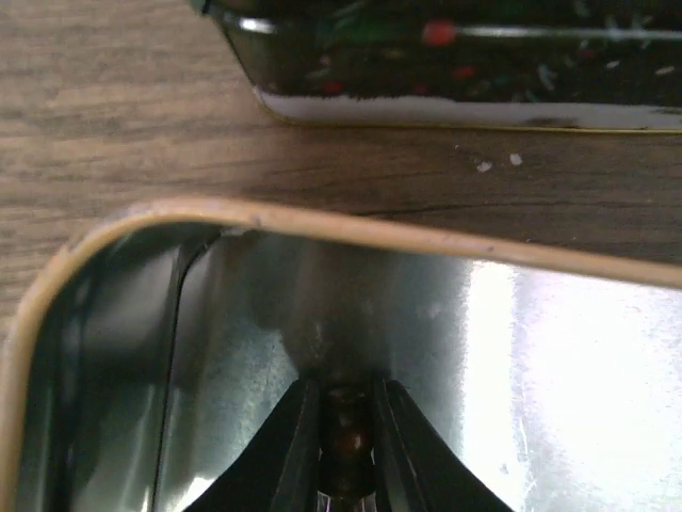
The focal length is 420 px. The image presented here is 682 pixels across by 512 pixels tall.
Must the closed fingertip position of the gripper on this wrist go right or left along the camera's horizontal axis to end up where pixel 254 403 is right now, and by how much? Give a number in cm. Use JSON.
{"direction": "left", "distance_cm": 2.2}

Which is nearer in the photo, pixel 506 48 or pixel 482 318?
pixel 506 48

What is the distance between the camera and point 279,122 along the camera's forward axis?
100 mm

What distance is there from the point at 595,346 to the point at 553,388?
0.047 feet

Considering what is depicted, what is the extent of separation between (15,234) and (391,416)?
98 mm

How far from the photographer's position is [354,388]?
0.317 ft

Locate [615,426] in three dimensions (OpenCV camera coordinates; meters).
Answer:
(0.068, 0.042, 0.101)

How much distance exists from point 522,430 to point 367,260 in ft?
0.18

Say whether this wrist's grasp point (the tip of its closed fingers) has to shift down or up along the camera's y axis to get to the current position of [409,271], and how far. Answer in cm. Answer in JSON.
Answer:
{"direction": "up", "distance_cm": 3.1}

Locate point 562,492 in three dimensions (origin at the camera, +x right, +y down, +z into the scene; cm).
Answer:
(5.5, 5.8, 10.1)

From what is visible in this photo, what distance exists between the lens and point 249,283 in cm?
9.7

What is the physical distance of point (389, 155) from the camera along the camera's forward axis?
10.0 centimetres

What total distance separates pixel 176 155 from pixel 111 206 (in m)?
0.02

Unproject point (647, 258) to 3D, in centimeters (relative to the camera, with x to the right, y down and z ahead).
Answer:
(7.6, 0.1, 10.2)

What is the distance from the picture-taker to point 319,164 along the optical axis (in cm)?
10.0

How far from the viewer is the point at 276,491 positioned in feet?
0.17

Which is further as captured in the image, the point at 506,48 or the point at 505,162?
the point at 505,162

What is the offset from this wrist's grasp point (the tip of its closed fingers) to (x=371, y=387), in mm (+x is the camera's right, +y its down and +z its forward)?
(6, -4, 0)

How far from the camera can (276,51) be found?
0.208 feet

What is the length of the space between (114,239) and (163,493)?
0.268ft

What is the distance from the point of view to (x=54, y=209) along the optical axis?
100 millimetres

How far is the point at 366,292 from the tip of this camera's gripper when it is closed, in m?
0.03

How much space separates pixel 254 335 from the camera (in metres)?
0.10

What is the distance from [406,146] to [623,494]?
0.10 metres

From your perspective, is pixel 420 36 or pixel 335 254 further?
pixel 335 254
